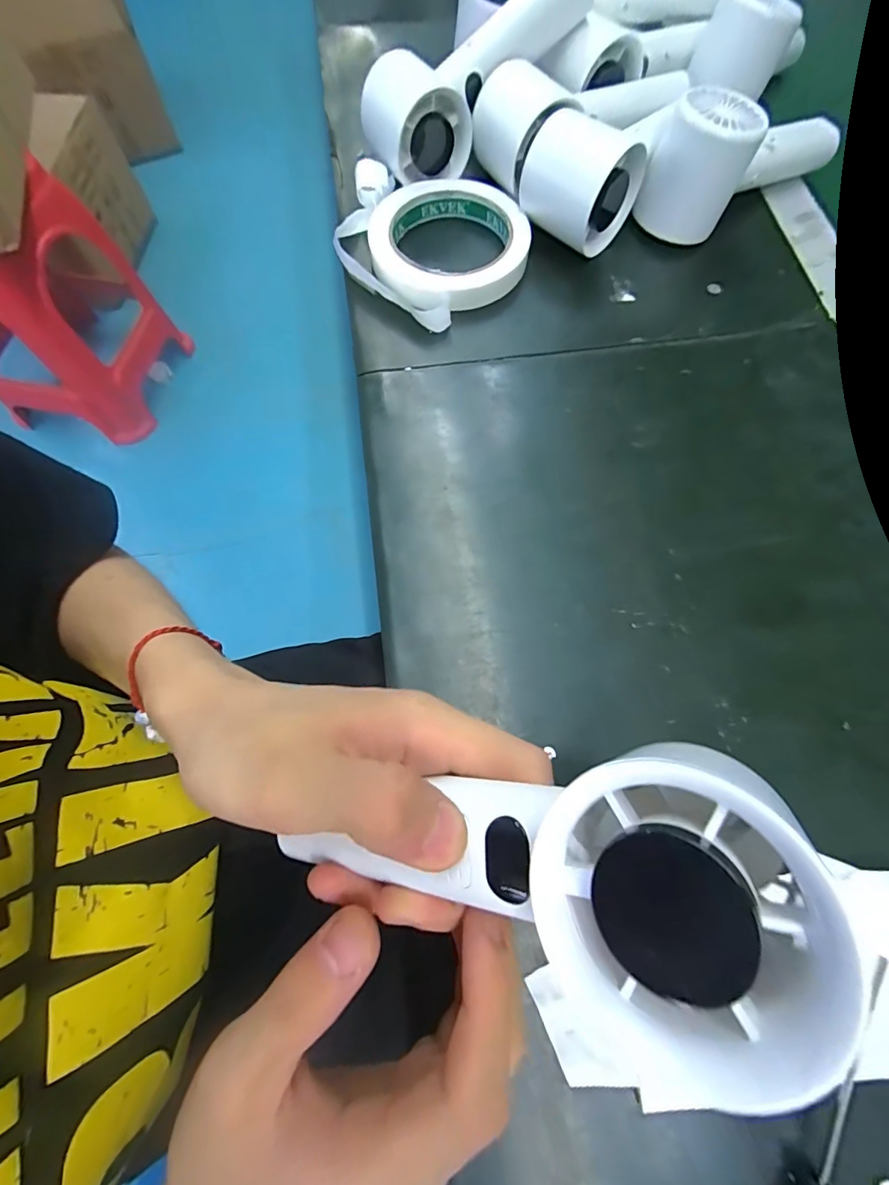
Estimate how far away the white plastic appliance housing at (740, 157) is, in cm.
29.9
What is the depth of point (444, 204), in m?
0.29
